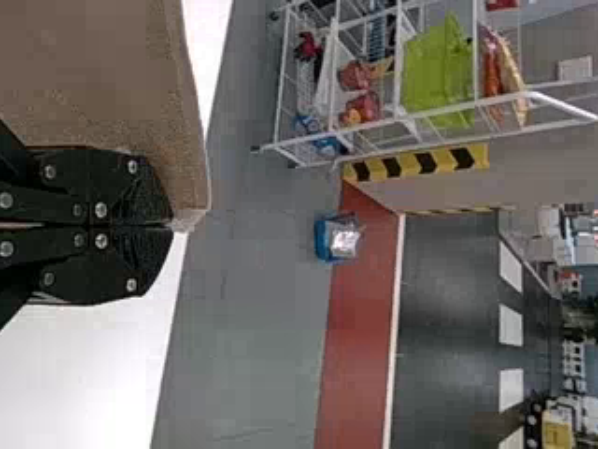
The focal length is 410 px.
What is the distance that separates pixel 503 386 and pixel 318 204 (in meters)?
5.114

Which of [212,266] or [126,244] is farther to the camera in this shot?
[212,266]

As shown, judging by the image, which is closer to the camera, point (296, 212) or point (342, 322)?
point (296, 212)

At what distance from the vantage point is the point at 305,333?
2014mm

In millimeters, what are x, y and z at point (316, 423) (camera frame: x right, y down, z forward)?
(92, 1012, 2055)

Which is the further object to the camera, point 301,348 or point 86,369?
point 301,348

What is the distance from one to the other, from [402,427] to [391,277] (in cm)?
108.9

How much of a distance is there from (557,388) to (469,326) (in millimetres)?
8506

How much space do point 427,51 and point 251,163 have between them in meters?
0.825

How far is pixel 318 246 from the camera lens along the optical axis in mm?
2097

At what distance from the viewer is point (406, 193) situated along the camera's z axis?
248.4 cm

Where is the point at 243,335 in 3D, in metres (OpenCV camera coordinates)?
(-0.226, 0.458, 1.678)

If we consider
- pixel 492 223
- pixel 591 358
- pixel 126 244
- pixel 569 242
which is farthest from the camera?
pixel 591 358

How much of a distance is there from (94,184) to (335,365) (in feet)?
7.315

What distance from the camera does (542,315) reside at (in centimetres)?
918.4

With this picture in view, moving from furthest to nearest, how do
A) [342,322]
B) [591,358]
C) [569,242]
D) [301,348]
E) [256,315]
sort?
[591,358]
[569,242]
[342,322]
[301,348]
[256,315]

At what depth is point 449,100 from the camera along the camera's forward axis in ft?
4.437

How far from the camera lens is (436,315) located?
3.570m

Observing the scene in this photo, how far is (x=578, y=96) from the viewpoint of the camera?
1.698 meters

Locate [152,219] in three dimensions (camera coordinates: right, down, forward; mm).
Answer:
(-68, -2, 190)

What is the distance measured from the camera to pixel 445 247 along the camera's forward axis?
12.663 ft

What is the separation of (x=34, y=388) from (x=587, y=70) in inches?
85.38

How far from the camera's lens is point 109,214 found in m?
0.162
